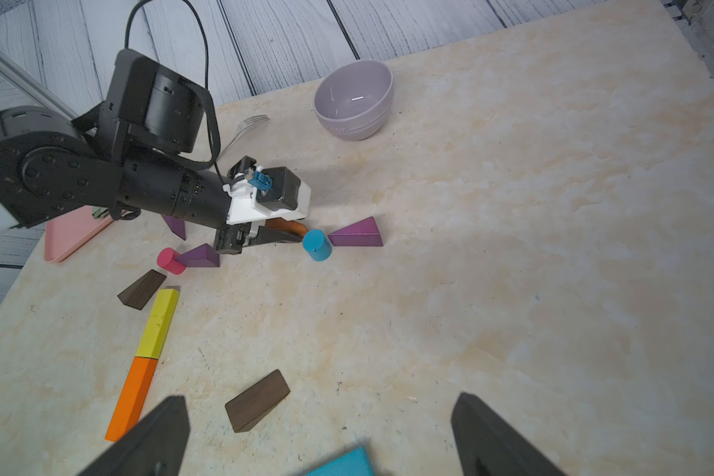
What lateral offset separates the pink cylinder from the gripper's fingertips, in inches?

Left: 9.1 inches.

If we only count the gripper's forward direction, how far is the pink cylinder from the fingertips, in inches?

11.3 inches.

